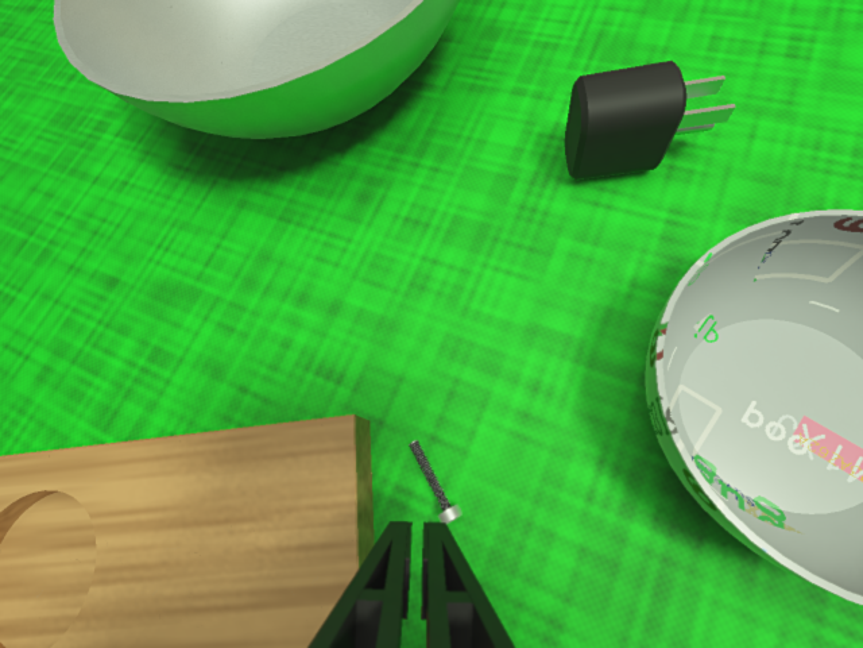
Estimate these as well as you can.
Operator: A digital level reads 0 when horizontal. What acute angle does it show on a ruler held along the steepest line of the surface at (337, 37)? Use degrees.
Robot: 0°.
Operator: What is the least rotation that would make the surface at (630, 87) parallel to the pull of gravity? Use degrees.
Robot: 87°.
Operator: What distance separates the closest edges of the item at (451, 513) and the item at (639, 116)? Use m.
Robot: 0.12 m.
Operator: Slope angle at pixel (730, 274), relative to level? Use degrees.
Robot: 66°.
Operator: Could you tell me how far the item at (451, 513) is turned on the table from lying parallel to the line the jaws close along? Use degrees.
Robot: 60°.
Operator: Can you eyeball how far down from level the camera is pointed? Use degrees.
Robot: 68°.
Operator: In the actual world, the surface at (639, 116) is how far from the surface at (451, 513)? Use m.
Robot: 0.14 m.
